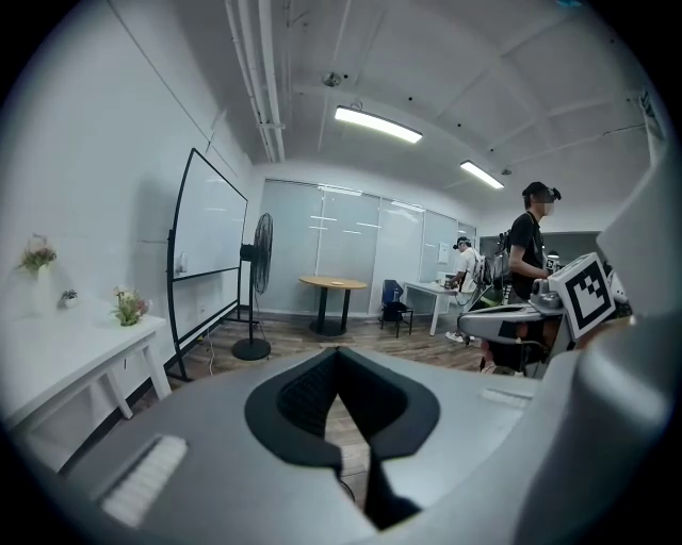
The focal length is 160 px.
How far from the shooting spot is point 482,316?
0.477ft

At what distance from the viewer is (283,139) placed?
99.67 inches

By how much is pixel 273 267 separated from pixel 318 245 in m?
0.894

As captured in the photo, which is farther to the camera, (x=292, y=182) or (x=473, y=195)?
(x=473, y=195)

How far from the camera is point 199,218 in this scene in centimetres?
99.2

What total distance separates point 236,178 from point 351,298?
9.317 feet

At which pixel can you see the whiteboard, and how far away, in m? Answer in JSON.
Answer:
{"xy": [208, 229], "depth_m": 1.136}

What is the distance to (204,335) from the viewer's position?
151.4 centimetres

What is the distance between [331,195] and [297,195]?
2.074 feet

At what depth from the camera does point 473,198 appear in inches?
147.66

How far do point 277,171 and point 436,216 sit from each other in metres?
3.620

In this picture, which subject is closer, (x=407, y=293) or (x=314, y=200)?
(x=314, y=200)

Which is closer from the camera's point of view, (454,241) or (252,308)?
(252,308)

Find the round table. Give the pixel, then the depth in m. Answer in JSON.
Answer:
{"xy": [333, 286], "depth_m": 1.932}

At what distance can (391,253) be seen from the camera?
3.211 m

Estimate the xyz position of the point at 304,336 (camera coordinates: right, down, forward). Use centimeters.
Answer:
(-46.8, 89.7, 206.2)

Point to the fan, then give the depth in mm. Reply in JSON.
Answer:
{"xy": [258, 282], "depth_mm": 1490}

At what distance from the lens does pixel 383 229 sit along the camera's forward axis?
3132 mm

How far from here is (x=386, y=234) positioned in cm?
315.4

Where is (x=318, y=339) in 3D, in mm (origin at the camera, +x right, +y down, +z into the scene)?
(-278, 917, 2051)
